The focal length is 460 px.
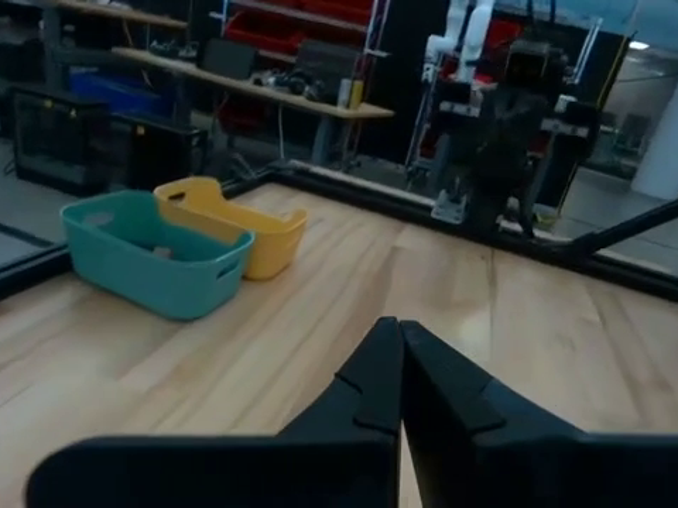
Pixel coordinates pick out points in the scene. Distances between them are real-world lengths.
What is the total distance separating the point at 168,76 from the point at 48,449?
11.378ft

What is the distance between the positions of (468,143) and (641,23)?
12.942 ft

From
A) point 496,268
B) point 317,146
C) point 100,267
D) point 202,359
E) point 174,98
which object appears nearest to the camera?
point 202,359

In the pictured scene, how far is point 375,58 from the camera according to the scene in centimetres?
329.8

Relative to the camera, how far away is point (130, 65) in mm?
3308

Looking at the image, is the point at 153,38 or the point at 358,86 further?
the point at 153,38

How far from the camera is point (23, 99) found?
8.329 ft

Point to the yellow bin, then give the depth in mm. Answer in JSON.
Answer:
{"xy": [270, 251], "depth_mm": 466}

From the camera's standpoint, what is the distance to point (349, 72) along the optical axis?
265.3cm

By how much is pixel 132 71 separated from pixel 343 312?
3495 mm

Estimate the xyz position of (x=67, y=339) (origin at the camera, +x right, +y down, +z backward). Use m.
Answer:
(-0.201, 0.064, -0.344)

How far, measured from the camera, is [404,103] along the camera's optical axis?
335.8 centimetres

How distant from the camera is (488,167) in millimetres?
673

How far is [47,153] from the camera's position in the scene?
261.2 cm

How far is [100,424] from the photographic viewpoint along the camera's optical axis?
28.1 centimetres

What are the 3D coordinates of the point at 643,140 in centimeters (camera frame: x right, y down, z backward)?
(255.2, -95.3, -372.4)

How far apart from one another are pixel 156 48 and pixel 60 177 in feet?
3.501

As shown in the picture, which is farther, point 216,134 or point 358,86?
point 216,134

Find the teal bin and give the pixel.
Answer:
(161, 251)
